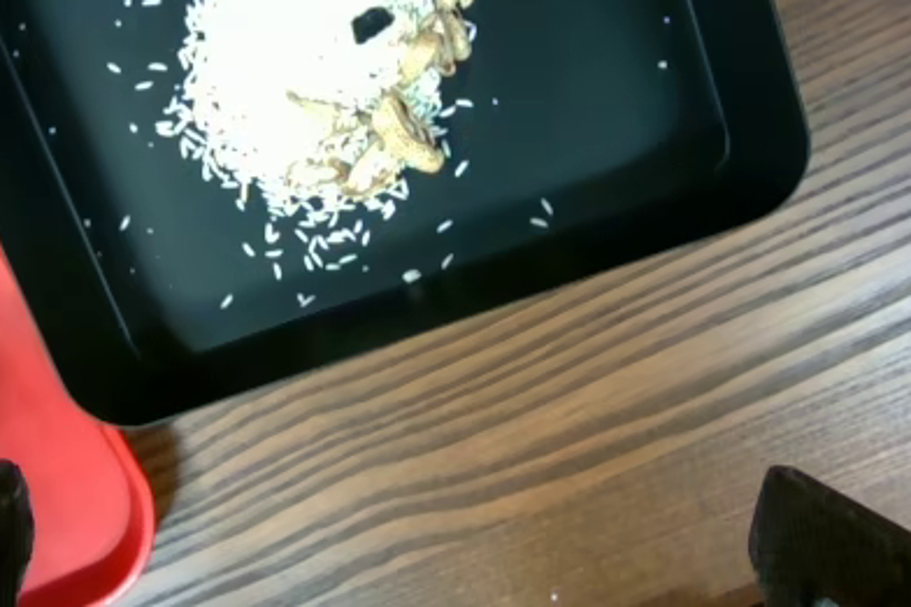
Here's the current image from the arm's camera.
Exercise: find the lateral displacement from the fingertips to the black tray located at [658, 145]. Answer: 10 cm right
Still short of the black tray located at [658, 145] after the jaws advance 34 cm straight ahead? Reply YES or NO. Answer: NO
